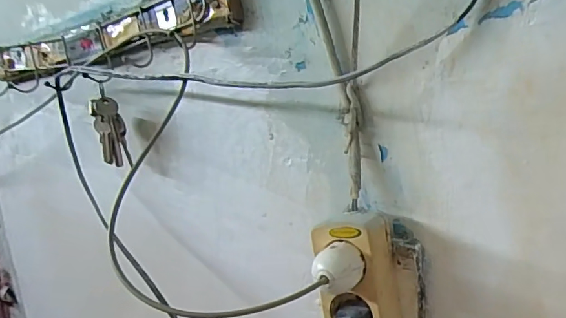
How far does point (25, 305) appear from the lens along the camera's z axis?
0.814m

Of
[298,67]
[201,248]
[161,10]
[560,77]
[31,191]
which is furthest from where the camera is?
[31,191]

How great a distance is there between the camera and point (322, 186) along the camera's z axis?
0.429 meters

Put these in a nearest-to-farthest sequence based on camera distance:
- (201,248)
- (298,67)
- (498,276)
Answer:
(498,276) < (298,67) < (201,248)

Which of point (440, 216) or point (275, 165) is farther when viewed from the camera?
point (275, 165)

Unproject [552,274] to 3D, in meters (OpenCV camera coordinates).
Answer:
(0.203, 0.087, 0.320)

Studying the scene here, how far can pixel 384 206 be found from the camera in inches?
15.56

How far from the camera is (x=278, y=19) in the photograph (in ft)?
1.428

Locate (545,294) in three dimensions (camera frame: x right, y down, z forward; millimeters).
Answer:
(201, 103, 325)

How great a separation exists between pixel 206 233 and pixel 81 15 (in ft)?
1.022

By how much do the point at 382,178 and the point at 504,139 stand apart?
107 mm

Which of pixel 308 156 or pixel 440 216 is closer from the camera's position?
pixel 440 216

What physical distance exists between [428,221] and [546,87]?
0.138m

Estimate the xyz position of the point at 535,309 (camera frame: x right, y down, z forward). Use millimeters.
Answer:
(197, 117, 331)

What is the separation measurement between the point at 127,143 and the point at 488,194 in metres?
0.410

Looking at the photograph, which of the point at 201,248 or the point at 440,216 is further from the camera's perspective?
the point at 201,248

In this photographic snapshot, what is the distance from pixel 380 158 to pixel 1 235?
0.727 m

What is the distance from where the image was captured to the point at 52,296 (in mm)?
809

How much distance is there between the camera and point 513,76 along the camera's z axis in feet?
1.046

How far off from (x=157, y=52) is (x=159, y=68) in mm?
17

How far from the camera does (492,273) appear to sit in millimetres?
348

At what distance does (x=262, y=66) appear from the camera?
1.476 feet

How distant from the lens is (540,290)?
0.327 m
